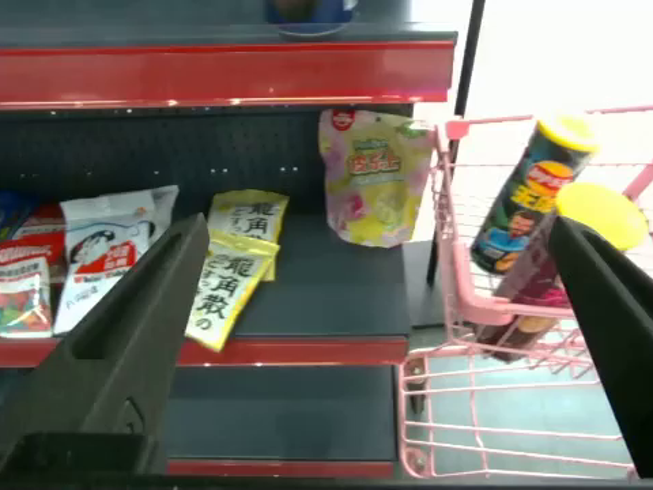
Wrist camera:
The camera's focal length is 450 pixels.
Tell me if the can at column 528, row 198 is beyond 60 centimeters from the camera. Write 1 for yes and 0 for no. 0
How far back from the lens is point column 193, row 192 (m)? Approx. 0.814 meters
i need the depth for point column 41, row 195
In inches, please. Approx. 32.7 inches
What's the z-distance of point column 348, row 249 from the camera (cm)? Approx. 71.8 centimeters
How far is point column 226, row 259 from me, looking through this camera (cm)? Approx. 68.9 centimeters
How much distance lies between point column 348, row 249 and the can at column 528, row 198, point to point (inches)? Approx. 12.3 inches
